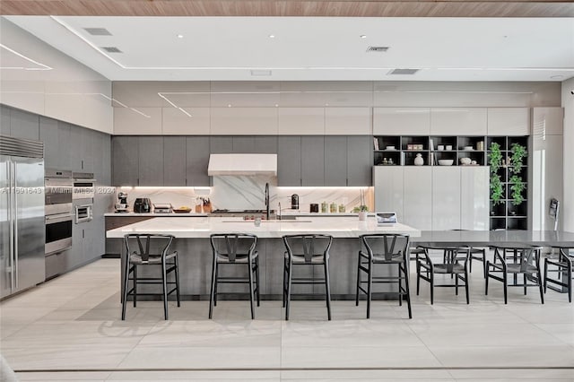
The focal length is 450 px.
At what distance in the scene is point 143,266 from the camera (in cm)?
522

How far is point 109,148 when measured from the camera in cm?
833

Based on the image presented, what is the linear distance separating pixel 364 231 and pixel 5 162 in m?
4.13

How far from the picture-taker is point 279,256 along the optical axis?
5238 millimetres

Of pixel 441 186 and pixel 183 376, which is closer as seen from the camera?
pixel 183 376

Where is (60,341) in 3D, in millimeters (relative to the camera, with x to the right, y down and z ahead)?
(-1995, 1323, 3951)

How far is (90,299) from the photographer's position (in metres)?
5.38

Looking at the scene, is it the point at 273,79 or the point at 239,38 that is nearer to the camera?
the point at 239,38

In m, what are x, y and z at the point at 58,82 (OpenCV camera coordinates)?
(-3.20, -1.51, 6.29)

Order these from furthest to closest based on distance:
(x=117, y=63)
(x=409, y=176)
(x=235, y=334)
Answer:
1. (x=409, y=176)
2. (x=117, y=63)
3. (x=235, y=334)

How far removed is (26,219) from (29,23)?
2.32 meters

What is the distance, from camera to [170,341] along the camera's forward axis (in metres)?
3.94

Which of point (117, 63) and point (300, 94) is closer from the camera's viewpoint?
point (117, 63)

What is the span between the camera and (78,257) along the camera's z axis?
7102 millimetres

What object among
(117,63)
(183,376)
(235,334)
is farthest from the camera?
(117,63)

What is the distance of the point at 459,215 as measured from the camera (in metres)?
8.32

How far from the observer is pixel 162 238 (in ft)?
16.4

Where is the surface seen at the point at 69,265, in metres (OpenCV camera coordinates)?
(-3.29, 1.13, 6.79)

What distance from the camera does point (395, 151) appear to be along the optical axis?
28.4 feet

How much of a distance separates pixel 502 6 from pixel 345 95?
5.48 meters

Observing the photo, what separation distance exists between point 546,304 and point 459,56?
3.63 m

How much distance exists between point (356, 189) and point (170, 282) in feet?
14.7

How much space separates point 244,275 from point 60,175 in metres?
3.22
